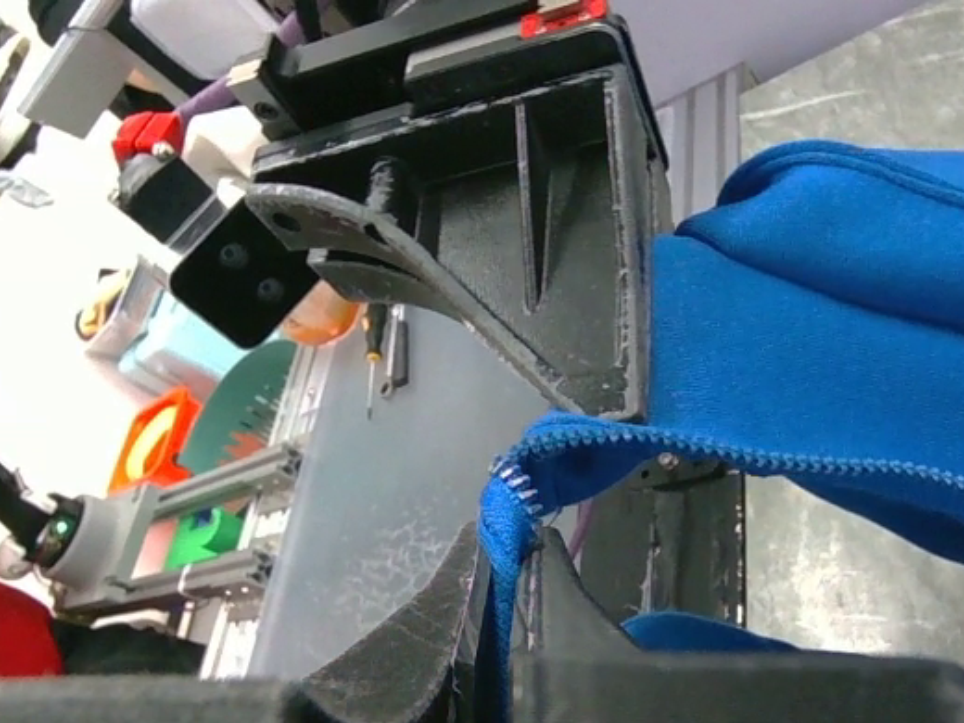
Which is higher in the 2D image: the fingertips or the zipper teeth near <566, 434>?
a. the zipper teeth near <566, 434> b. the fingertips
a

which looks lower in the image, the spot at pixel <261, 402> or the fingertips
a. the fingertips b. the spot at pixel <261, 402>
a

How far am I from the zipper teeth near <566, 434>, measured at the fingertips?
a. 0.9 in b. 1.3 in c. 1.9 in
a

